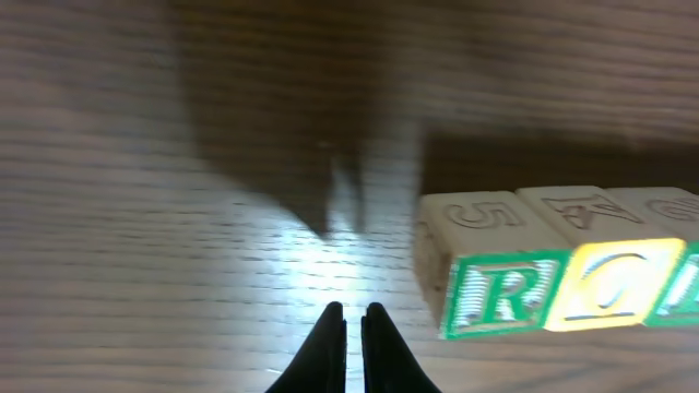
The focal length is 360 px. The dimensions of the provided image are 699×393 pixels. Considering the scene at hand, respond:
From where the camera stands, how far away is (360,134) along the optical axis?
0.10 m

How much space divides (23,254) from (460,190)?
0.13 meters

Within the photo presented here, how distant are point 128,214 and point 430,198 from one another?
0.09 m

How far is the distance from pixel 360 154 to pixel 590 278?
0.07m

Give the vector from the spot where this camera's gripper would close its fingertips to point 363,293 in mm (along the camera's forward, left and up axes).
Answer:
(26, -4, 1)

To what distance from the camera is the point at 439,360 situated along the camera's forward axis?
0.14m

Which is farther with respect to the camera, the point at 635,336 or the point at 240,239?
the point at 635,336

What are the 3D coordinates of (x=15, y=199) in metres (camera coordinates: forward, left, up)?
(0.092, 0.089, -0.001)

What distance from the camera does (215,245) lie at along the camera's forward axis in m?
0.11

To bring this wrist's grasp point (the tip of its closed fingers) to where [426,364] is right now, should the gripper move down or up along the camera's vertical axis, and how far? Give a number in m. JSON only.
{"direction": "down", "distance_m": 0.034}

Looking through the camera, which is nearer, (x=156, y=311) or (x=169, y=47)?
(x=169, y=47)

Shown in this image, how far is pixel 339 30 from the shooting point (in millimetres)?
83

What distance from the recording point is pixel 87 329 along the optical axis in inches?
4.52

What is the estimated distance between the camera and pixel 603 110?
0.10 meters

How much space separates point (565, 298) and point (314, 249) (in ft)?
0.23

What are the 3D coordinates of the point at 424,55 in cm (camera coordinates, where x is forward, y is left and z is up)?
(8.8, -1.8, 3.5)

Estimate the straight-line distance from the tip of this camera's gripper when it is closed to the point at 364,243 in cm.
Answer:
2.6

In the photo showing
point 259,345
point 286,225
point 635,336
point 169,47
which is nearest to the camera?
point 169,47

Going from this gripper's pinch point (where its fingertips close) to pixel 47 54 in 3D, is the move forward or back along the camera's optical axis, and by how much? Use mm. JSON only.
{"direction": "back", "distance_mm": 17}

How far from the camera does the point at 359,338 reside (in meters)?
0.13

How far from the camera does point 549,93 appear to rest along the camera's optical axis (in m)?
0.10

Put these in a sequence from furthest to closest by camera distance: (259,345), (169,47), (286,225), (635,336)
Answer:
(635,336)
(259,345)
(286,225)
(169,47)

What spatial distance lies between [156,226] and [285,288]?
43 millimetres

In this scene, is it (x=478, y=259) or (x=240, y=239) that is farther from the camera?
(x=240, y=239)

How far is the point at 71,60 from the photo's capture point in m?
0.08

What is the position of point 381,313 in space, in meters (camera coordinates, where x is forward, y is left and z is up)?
(0.085, -0.007, -0.028)

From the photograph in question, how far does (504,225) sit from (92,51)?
0.352 feet
